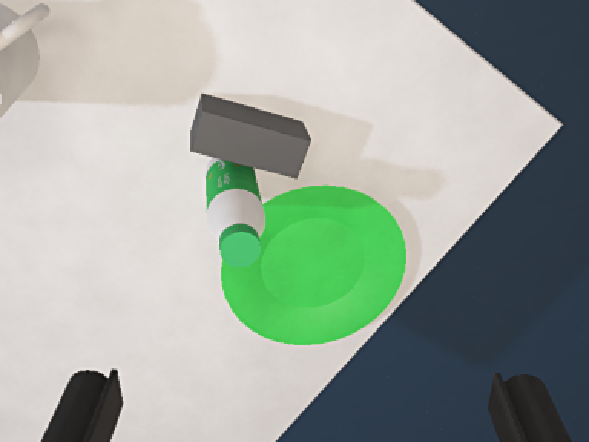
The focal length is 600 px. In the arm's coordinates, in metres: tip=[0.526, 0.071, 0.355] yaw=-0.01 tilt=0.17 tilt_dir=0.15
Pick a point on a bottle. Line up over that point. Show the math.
Bottle: at (233, 211)
Where the gripper would land: (221, 28)
Offset right in the picture ≈ -0.002 m
Offset up in the picture ≈ -0.115 m
Picture right, in the arm's axes = (cos(yaw), sin(yaw)) = (cos(-0.01), sin(-0.01)) = (1.000, -0.010)
Picture up, in the arm's axes = (-sin(yaw), cos(yaw)) = (0.010, 1.000)
Move = offset right × picture right + offset up × picture up = -0.002 × (1.000, -0.010) + (-0.115) × (0.010, 1.000) = (-0.003, -0.115) m
Goal = tip + move = (0.526, 0.071) + (-0.003, -0.115) = (0.523, -0.044) m
Distance to move = √((-0.003)² + (-0.115)²) = 0.115 m
Lined up already (within 0.02 m)? 0.115 ≥ 0.02, so no
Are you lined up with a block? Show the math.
Block: at (249, 137)
Where the gripper would land: (221, 28)
Offset right in the picture ≈ 0.016 m
Offset up in the picture ≈ -0.079 m
Picture right, in the arm's axes = (cos(yaw), sin(yaw)) = (cos(-0.01), sin(-0.01)) = (1.000, -0.010)
Picture up, in the arm's axes = (-sin(yaw), cos(yaw)) = (0.010, 1.000)
Move = offset right × picture right + offset up × picture up = 0.016 × (1.000, -0.010) + (-0.079) × (0.010, 1.000) = (0.015, -0.079) m
Goal = tip + move = (0.526, 0.071) + (0.015, -0.079) = (0.541, -0.008) m
Distance to move = √(0.015² + (-0.079)²) = 0.080 m
Lined up (within 0.02 m)? 0.080 ≥ 0.02, so no
